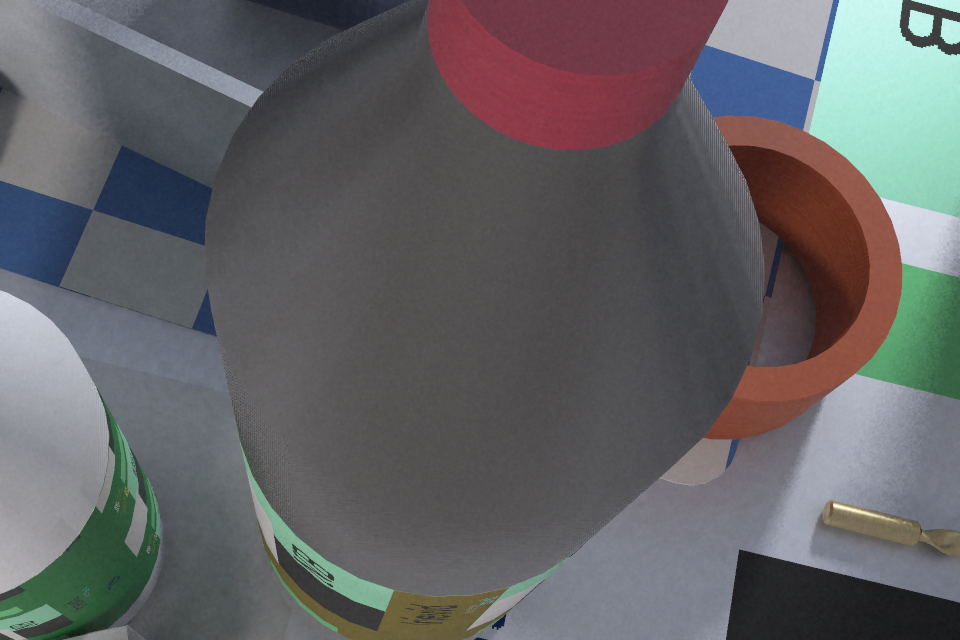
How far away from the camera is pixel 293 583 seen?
1.116 feet

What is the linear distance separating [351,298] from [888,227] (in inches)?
11.65

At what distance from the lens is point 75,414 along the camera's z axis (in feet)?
0.902

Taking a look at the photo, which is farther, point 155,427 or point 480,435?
point 155,427

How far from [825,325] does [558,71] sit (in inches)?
13.57

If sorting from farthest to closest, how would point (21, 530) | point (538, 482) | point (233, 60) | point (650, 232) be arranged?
point (233, 60), point (21, 530), point (538, 482), point (650, 232)

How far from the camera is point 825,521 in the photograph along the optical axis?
436 millimetres

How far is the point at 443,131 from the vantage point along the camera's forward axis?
5.82 inches

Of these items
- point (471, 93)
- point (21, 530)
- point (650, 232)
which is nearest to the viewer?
point (471, 93)

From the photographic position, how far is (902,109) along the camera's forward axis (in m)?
0.498

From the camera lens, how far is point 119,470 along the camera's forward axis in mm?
315

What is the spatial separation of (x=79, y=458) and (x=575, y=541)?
11.1 cm

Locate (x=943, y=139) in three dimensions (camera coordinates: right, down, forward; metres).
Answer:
(0.175, -0.068, 0.495)

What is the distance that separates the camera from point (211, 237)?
19.7 centimetres

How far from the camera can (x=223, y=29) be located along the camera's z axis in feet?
1.542

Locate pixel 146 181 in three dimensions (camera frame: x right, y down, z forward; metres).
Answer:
(-0.115, -0.048, 0.451)

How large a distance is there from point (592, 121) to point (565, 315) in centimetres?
3.4

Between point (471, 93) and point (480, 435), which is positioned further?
point (480, 435)

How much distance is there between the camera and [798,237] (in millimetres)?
462

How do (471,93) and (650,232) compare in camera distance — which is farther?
(650,232)

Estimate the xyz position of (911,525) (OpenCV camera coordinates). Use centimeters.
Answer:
(14.3, 6.8, 43.4)

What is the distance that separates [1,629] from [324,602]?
3.23 inches

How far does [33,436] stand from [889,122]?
1.154 feet
